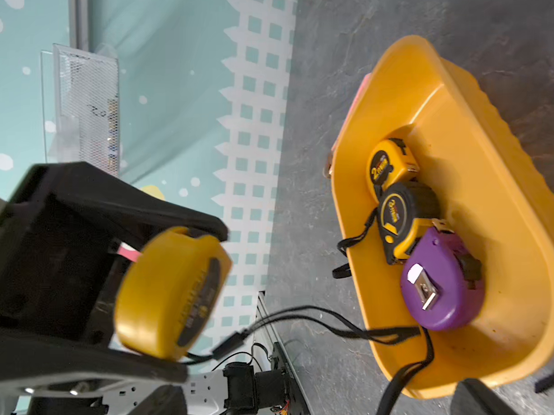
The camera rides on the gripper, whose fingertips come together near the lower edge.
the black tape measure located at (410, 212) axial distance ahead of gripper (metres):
0.188
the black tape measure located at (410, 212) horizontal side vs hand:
right
